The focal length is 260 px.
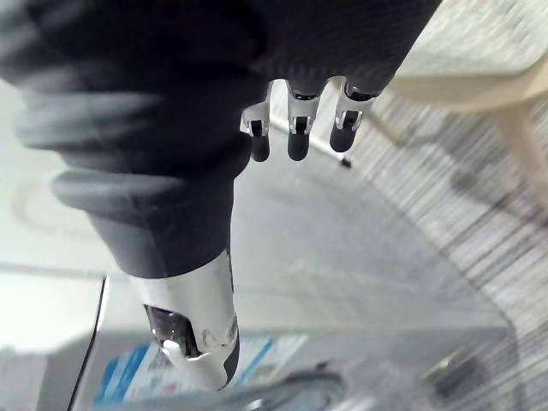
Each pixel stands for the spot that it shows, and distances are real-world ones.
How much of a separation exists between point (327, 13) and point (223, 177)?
0.126 ft

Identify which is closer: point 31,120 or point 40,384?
point 31,120

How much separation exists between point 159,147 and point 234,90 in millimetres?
19

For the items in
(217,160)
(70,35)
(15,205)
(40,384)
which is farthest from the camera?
(15,205)

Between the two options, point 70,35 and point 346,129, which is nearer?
point 70,35

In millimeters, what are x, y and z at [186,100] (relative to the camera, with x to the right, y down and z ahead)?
(-15, -21, 48)

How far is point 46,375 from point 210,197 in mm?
178

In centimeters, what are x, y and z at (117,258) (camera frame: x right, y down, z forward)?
(-3.8, 1.1, 6.6)

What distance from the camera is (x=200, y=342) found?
0.260 feet

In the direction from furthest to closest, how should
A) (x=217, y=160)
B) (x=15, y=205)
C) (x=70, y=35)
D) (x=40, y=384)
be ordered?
(x=15, y=205)
(x=40, y=384)
(x=217, y=160)
(x=70, y=35)

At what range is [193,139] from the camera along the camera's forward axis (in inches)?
2.15

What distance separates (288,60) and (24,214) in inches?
10.22

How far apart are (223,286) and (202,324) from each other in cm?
1.3

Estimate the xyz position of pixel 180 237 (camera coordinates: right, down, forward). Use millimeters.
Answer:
(-21, 6, 64)

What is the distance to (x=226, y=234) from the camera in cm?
7.5

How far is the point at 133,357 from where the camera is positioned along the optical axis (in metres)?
0.175

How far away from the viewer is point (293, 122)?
15.3cm

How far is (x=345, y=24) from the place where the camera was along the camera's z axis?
4.5 cm

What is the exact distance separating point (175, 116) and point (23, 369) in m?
0.187

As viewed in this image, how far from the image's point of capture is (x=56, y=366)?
0.502 feet

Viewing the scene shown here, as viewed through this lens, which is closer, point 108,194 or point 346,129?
point 108,194

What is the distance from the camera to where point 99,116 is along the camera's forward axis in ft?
0.158

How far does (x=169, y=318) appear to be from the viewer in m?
0.073
